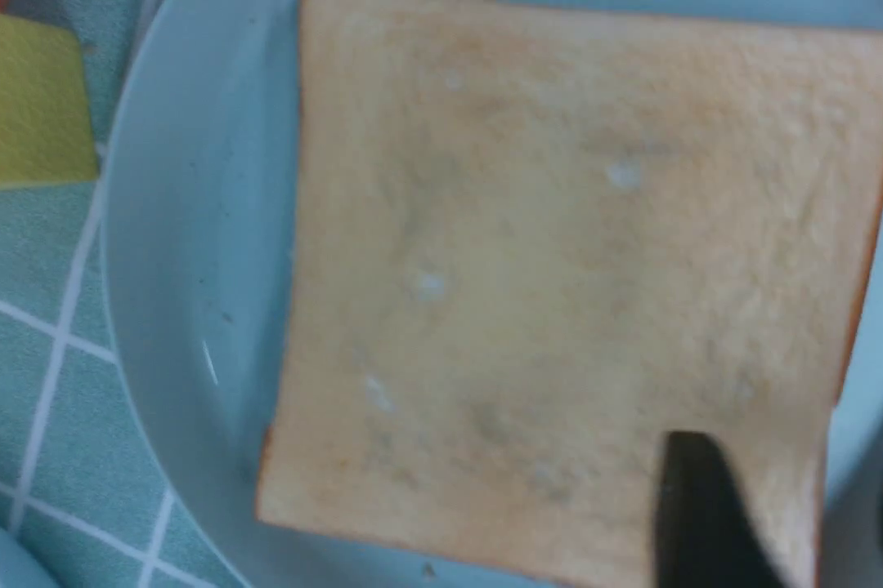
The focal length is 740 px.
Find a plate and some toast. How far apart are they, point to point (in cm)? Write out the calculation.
Plate: pixel (190, 244), depth: about 17.0 cm
Toast: pixel (558, 244), depth: about 14.3 cm
Difference in the image plane: about 8.3 cm
Depth difference = 17.0 - 14.3 = 2.7 cm
Distance = sqrt(difference in the image plane^2 + depth difference^2) = sqrt(8.3^2 + 2.7^2) = 8.7 cm
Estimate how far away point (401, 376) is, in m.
0.153
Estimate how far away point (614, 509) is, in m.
0.148
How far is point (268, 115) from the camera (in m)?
0.167
